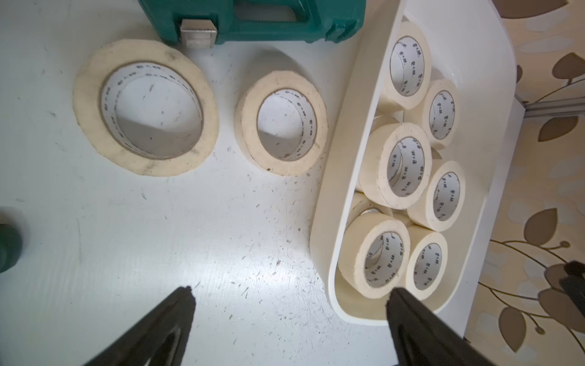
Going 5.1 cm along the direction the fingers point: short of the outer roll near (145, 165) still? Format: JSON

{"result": true}

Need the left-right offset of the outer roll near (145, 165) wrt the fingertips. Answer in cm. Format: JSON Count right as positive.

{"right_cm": -13.5}

